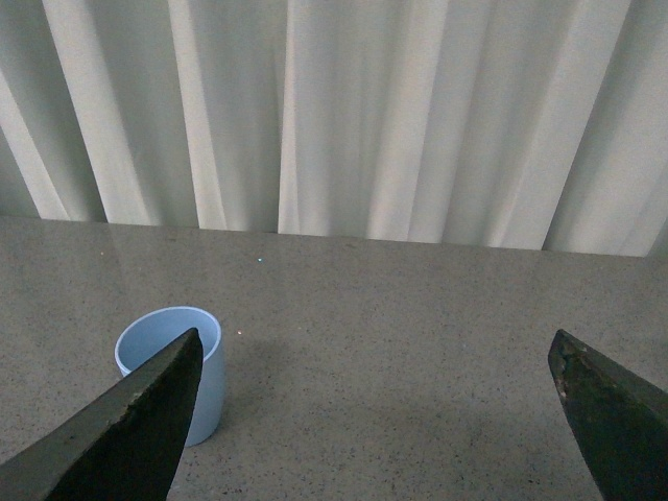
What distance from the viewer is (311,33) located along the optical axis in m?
0.499

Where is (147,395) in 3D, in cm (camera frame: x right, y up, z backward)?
(-3.3, -2.5, -7.4)

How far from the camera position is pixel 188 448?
1.169ft

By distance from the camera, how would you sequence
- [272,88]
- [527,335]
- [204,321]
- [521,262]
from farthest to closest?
1. [521,262]
2. [272,88]
3. [527,335]
4. [204,321]

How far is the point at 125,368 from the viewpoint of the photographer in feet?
0.970

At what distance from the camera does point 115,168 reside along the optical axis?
0.631m

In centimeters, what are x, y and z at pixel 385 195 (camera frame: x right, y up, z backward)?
(7.8, 9.1, -62.4)

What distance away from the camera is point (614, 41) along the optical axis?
486 millimetres

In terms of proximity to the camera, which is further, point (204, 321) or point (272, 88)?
point (272, 88)

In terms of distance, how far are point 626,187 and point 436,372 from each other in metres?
0.400

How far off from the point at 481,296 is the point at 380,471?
0.291m

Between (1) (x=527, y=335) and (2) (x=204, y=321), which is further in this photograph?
(1) (x=527, y=335)

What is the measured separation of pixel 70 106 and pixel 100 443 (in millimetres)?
700

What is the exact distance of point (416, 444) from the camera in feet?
1.196

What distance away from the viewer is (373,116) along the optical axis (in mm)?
575

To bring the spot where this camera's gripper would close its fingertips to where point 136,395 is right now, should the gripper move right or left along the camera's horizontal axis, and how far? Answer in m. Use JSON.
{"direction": "left", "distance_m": 0.044}

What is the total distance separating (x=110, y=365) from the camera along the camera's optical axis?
0.431 metres

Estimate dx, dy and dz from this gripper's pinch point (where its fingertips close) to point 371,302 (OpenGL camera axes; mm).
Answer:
(39, -37, -435)

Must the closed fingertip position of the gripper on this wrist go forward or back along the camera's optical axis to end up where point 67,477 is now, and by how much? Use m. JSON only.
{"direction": "back", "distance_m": 0.044}

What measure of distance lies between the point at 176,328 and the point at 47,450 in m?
0.313

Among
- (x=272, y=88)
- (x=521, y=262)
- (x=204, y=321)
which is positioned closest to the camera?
(x=204, y=321)

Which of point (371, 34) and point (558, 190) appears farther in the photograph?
point (558, 190)

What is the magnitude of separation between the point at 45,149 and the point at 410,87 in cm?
54.2

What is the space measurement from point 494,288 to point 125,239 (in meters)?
0.560

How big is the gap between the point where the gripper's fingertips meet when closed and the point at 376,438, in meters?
0.303

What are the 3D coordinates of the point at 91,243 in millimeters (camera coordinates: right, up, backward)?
(-375, 20, -641)

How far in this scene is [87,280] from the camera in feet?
1.840
